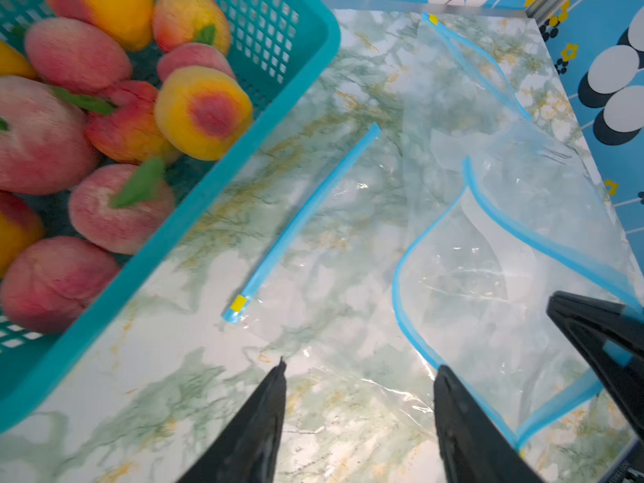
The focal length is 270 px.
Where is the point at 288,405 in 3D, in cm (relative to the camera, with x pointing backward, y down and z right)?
(-27.7, 14.8, -3.0)

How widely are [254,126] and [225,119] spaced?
0.023 metres

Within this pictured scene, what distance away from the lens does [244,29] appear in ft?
0.928

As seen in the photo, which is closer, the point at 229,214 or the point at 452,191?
the point at 229,214

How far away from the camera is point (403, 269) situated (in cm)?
32.8

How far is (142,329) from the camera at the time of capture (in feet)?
0.861

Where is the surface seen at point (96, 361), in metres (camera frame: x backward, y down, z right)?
(-0.252, 0.091, -0.182)

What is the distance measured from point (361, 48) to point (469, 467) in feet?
1.431

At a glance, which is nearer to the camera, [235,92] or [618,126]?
[235,92]

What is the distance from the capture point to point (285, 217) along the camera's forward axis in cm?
30.7

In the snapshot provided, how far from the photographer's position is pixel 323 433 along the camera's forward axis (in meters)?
0.280

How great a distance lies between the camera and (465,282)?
340 mm

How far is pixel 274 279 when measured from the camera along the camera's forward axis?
293 mm

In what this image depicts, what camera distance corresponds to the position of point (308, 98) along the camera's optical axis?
339mm

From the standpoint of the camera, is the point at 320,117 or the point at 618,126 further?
the point at 618,126

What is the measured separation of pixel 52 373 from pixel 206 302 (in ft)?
0.388

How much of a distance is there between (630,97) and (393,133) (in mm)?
497
